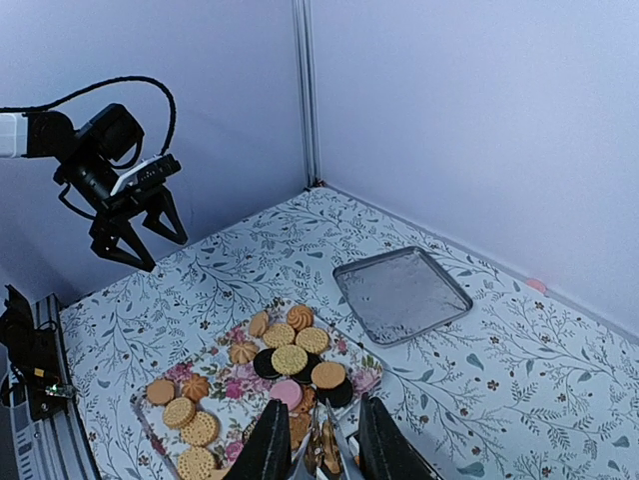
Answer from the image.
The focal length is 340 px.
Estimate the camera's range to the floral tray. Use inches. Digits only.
15.7
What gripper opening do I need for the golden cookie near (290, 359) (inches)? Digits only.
1.8
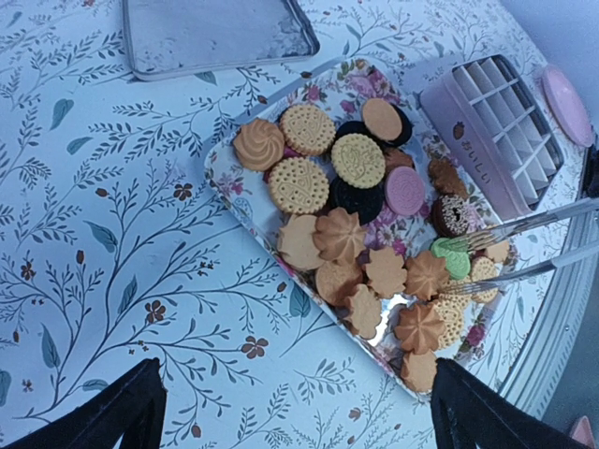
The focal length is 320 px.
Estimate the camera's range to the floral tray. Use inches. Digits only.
11.5
